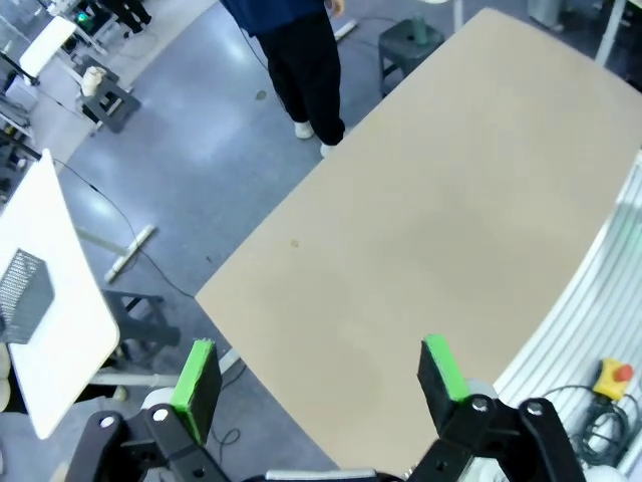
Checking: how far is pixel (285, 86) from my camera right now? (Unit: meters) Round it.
approximately 1.6 m

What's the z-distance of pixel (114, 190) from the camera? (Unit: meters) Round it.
approximately 2.4 m

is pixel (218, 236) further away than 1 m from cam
yes

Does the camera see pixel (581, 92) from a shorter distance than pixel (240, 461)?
yes

